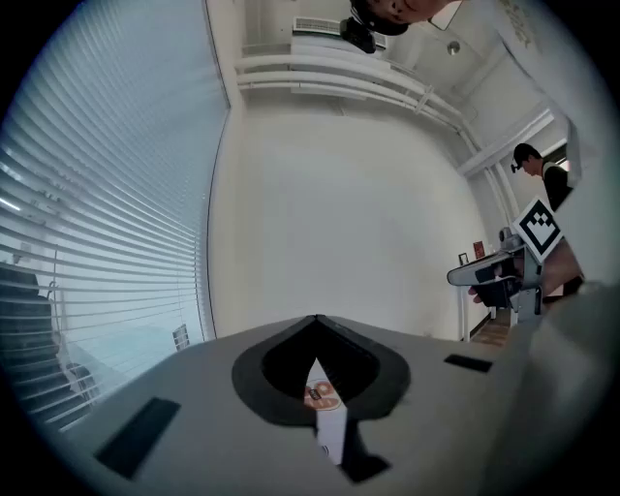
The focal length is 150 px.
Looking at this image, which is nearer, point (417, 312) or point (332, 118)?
point (417, 312)

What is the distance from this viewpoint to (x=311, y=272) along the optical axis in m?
0.907

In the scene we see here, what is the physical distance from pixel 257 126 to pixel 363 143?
1.008 m

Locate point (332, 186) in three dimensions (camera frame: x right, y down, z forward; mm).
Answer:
(156, -446, 1034)

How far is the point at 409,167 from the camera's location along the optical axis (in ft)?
3.865

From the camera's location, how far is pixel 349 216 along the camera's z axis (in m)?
1.003

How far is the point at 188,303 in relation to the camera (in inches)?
17.60

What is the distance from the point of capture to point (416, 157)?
1.227m

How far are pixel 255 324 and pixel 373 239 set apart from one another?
38.09 inches

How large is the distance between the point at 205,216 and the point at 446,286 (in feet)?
5.950

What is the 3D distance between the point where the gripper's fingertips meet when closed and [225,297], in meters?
0.769

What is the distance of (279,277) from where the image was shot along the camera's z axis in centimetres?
88.0

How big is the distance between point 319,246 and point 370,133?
130.8 cm

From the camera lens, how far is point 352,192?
3.420ft

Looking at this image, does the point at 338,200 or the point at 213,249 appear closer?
the point at 213,249

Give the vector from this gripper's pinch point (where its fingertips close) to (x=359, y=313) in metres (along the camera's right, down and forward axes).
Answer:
(0.309, 0.389, 0.778)

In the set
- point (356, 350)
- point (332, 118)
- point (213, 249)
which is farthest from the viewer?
point (332, 118)

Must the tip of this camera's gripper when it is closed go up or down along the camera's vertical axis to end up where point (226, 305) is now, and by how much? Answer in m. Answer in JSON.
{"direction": "down", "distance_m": 0.260}

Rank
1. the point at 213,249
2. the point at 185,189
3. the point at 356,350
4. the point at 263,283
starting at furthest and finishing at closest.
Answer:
the point at 263,283, the point at 213,249, the point at 185,189, the point at 356,350

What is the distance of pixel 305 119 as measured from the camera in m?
1.153

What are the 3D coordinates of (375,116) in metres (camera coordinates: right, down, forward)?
(0.743, -1.519, 1.292)

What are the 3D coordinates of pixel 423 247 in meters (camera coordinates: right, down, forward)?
(0.923, 0.010, 1.033)

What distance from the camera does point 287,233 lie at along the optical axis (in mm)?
934

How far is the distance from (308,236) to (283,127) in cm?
106.8

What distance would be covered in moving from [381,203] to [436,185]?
83.5cm

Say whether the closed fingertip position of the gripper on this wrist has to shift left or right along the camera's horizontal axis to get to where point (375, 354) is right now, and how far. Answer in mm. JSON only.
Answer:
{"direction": "right", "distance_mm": 22}
